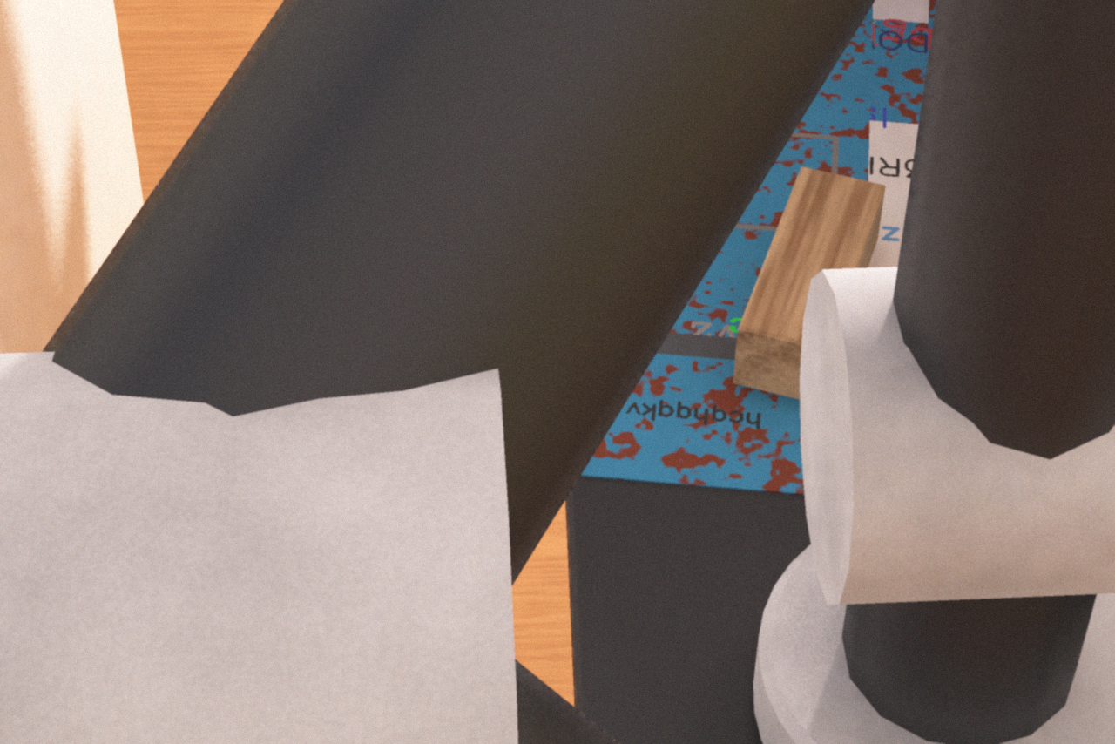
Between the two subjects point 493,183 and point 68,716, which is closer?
point 68,716

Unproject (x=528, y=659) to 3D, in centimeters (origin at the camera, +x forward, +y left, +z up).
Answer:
(172.6, 2.0, -19.7)

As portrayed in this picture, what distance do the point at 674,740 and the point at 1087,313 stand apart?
10.44 inches

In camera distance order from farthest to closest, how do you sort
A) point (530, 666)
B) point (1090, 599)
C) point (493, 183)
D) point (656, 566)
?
1. point (530, 666)
2. point (656, 566)
3. point (1090, 599)
4. point (493, 183)

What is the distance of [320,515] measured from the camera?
13.58 inches

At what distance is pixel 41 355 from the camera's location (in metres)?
0.379

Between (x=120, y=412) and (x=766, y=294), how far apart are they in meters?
0.660

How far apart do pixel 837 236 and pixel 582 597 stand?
0.634 feet

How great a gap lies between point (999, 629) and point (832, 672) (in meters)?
0.085

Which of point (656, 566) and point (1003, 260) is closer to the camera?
point (1003, 260)

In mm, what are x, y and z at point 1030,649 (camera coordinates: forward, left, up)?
(817, -153, -90)

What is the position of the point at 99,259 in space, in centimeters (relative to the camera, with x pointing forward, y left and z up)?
(154.7, 28.1, 6.9)

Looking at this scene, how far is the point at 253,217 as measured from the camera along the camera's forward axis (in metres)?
0.369

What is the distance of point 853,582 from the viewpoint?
2.507ft

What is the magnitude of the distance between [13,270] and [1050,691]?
2.049 ft

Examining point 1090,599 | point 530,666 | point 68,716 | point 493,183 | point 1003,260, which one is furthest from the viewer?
point 530,666

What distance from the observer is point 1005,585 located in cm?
77.2

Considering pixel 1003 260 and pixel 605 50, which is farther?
pixel 1003 260

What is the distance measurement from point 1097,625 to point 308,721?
59.7 centimetres

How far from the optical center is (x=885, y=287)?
0.769 meters

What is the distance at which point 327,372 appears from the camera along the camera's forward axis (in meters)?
0.361

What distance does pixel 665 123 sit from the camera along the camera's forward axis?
1.252 ft

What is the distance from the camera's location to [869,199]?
103.9cm
